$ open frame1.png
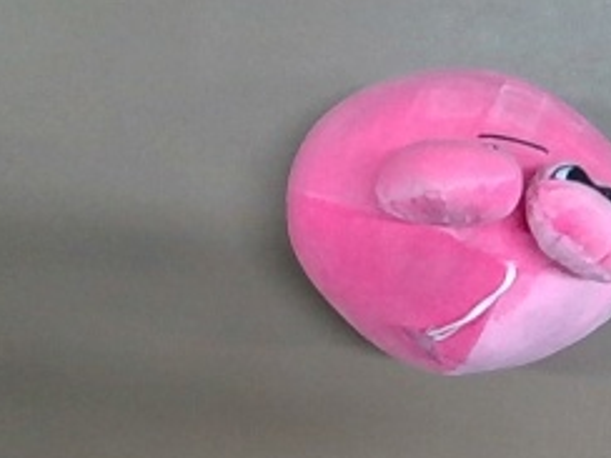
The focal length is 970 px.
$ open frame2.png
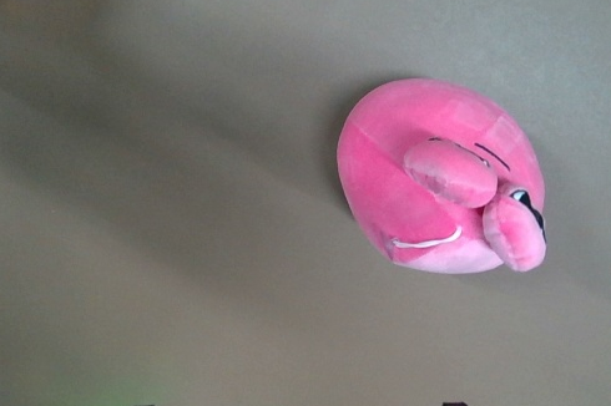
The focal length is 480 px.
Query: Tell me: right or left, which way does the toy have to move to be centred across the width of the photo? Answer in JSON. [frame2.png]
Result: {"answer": "left"}
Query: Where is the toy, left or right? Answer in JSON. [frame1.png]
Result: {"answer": "right"}
